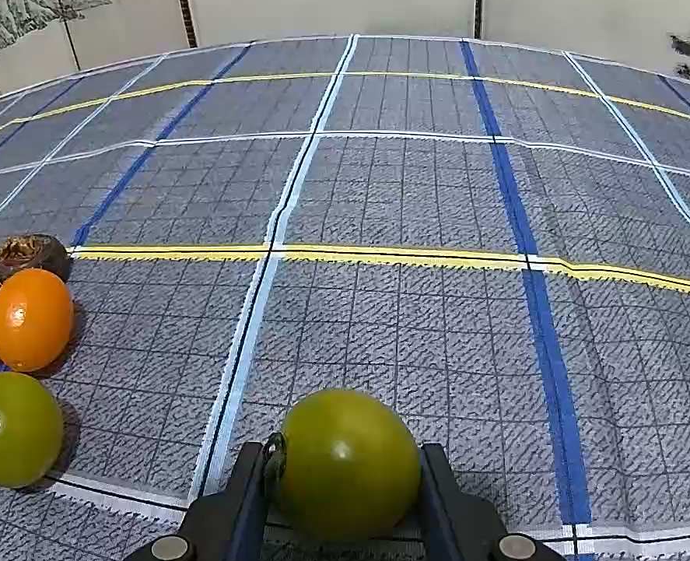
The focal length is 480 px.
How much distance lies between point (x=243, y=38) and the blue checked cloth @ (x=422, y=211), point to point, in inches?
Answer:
28.2
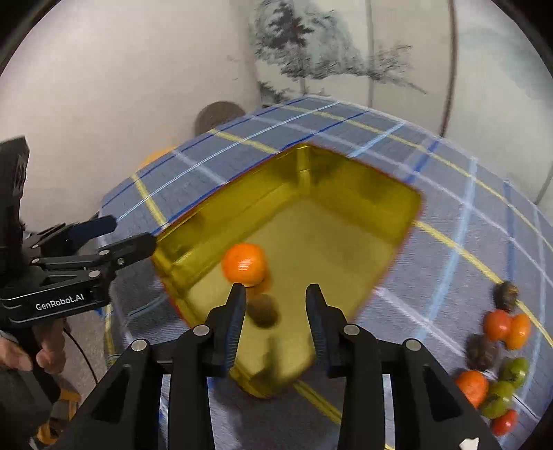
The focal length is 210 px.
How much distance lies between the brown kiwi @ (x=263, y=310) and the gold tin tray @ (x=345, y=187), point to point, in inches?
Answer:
7.4
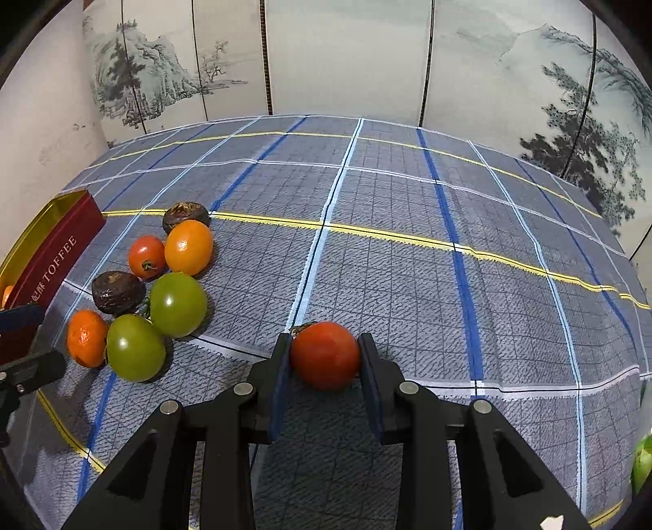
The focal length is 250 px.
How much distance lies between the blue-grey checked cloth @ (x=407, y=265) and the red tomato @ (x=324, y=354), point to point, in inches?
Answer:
3.7
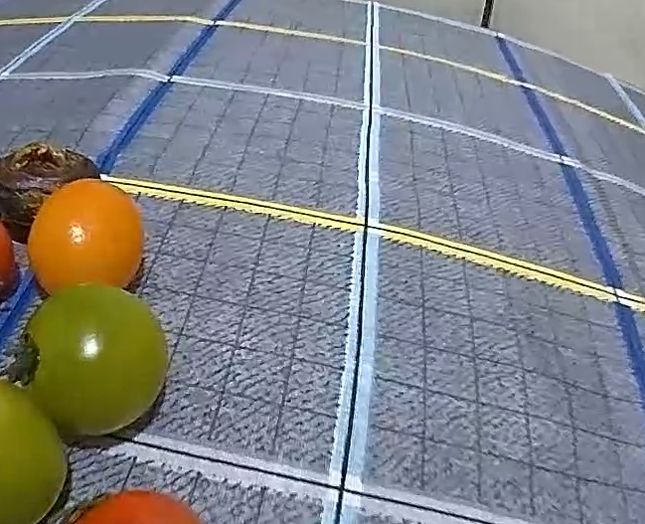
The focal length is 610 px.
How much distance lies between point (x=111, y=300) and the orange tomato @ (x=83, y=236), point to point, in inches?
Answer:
1.4
